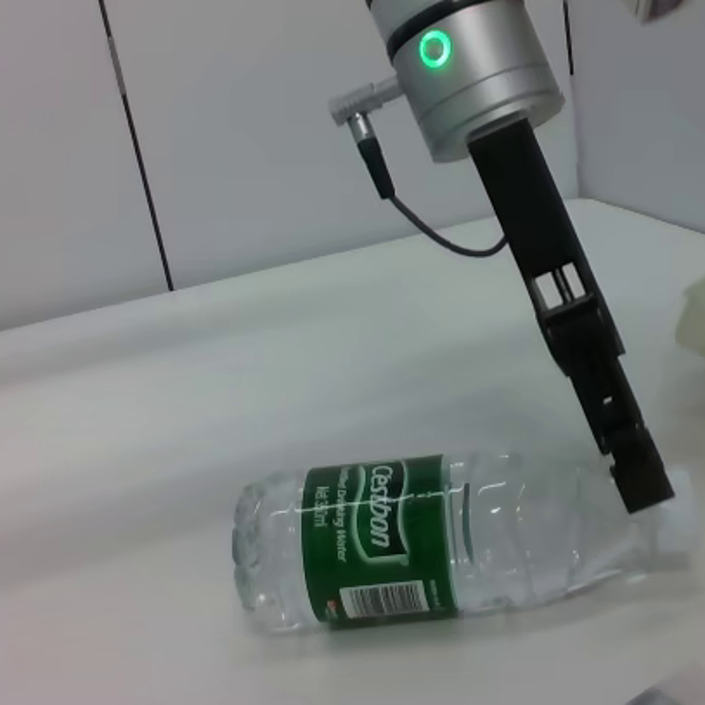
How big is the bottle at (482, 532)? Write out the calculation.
Real size ≈ 17.7 cm
Edges: (233, 555), (693, 513)
Size in pixels = √((693 − 233)² + (555 − 513)²) = 462 px
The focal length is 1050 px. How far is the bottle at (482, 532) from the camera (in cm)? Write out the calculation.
Distance = focal length × real size / size in pixels = 1050 × 17.7 / 462 = 40.2 cm
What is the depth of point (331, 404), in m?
0.63
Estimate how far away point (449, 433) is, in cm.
57.4
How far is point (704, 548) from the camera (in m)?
0.44
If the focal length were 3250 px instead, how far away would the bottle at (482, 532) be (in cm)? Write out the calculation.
Distance = focal length × real size / size in pixels = 3250 × 17.7 / 462 = 124.5 cm
